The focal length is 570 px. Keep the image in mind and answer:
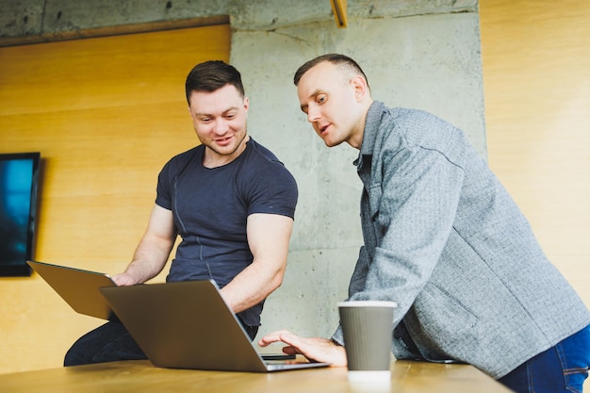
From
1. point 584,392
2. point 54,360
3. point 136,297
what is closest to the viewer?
point 136,297

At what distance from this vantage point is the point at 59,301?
121 inches

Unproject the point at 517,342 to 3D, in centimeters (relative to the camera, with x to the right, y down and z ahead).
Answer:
(43, 28, 112)

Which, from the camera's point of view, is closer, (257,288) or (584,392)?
(257,288)

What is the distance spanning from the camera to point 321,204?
256 cm

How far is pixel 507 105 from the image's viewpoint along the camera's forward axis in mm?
2627

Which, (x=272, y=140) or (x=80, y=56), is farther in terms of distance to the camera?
(x=80, y=56)

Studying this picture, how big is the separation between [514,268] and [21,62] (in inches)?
128

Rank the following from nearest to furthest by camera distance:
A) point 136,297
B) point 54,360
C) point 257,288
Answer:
point 136,297 → point 257,288 → point 54,360

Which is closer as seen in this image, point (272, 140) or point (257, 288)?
point (257, 288)

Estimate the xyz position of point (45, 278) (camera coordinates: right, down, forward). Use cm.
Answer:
(-65, 21, 148)

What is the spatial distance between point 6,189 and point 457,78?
2453mm

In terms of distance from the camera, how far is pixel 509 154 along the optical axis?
8.43 feet

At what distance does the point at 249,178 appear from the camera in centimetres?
178

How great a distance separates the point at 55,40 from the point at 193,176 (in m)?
2.06

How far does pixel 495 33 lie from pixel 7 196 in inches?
106

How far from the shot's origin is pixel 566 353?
3.73 feet

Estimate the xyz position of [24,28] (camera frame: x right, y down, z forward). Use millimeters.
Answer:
(-1581, -979, 3340)

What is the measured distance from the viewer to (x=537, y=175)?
99.6 inches

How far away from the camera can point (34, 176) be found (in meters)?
3.13

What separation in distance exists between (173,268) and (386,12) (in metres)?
1.63

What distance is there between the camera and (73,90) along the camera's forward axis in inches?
131

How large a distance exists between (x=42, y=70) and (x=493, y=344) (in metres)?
3.16
